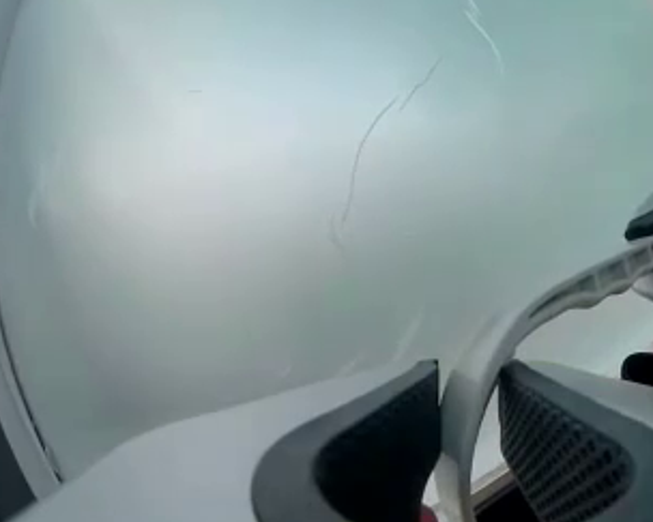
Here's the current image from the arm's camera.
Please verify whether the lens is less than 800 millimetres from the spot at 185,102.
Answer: Yes
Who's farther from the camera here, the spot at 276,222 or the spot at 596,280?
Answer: The spot at 276,222
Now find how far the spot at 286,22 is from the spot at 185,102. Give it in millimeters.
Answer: 172 millimetres
